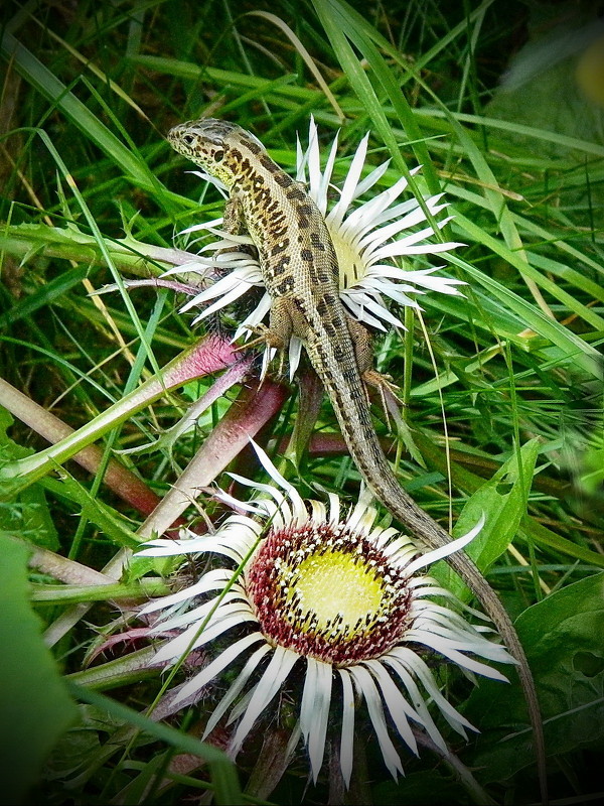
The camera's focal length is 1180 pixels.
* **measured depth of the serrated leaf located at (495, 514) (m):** 0.25
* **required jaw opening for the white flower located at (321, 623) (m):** 0.07
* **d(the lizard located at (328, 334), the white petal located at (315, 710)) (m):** 0.08
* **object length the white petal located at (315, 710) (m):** 0.02
